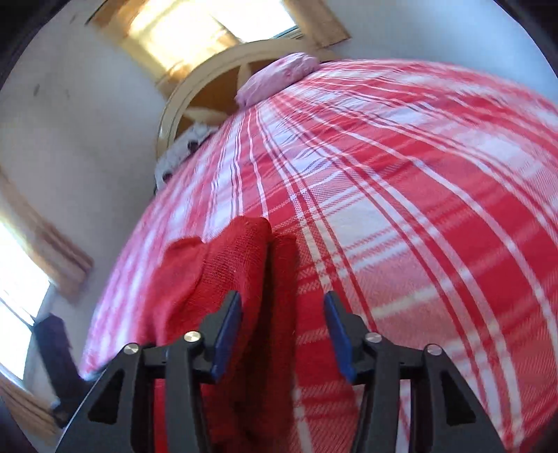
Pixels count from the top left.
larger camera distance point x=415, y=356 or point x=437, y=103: point x=437, y=103
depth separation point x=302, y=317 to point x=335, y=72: 531mm
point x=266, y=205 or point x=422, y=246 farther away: point x=266, y=205
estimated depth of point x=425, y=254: 113mm
